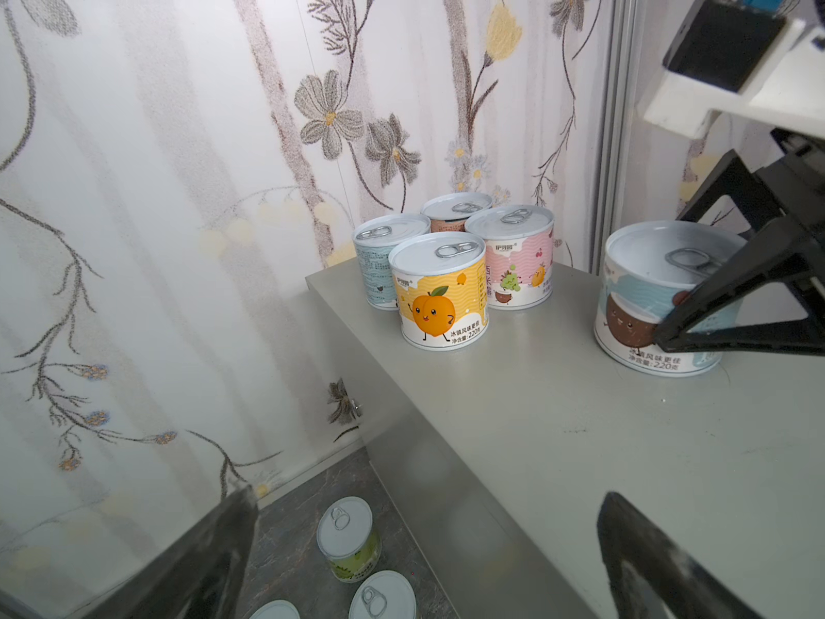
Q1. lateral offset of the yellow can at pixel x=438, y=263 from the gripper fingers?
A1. right by 1.4 cm

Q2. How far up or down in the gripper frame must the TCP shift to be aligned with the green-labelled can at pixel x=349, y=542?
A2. down by 36.8 cm

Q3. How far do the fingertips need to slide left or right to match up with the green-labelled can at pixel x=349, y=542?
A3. left by 9.3 cm

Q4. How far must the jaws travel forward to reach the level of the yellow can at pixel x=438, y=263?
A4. 17.4 cm

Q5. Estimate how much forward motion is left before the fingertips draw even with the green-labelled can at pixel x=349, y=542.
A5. 21.0 cm

